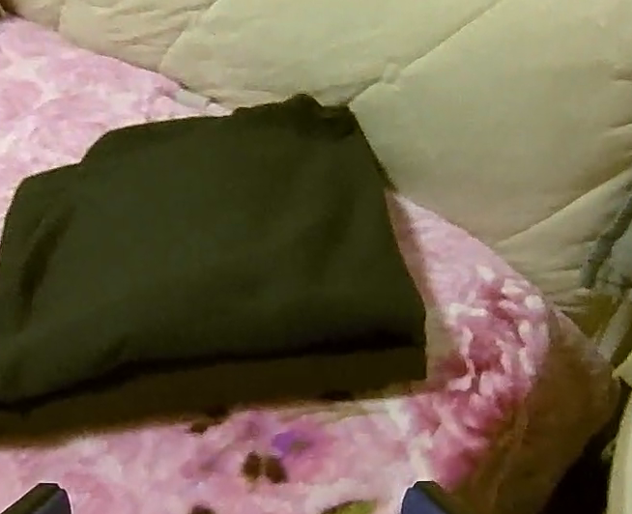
1. In this picture, how far from the camera is the spot at pixel (301,65) (centimetres)? Round it.
It's about 65 centimetres away.
2. In this picture, how far from the camera is the spot at pixel (260,305) (centimetres)? Round it.
It's about 47 centimetres away.
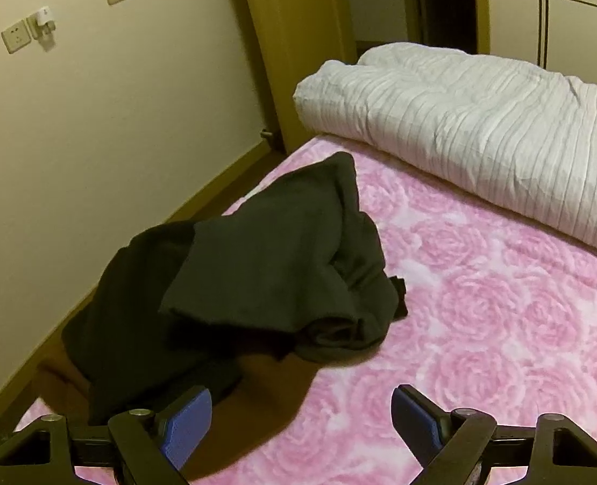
3. In this picture, how far from the camera is the spot at pixel (352,461) (centimetres)? Round it.
It's about 32 centimetres away.
4. In this picture, how far from the camera is the spot at pixel (569,365) (centimetres)? Round it.
It's about 33 centimetres away.
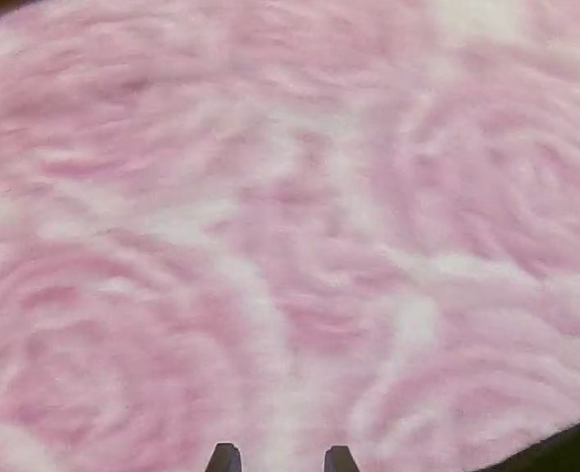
5. In this picture, how far from the camera is the spot at pixel (286,407) (centimetres)? Round it.
It's about 17 centimetres away.
6. In this picture, how far from the camera is the spot at pixel (396,441) (centimetres)? Round it.
It's about 17 centimetres away.
